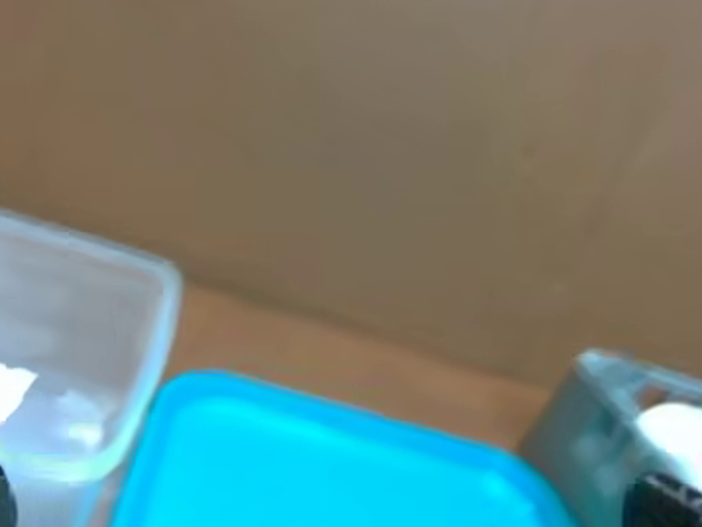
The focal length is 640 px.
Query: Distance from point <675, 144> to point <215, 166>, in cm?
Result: 43.4 cm
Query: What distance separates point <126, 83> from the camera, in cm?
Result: 56.1 cm
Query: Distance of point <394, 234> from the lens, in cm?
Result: 63.0 cm
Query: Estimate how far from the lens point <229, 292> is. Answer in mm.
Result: 632 mm
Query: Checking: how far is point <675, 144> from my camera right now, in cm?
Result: 61.6 cm
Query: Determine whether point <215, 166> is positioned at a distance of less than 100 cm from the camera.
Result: Yes
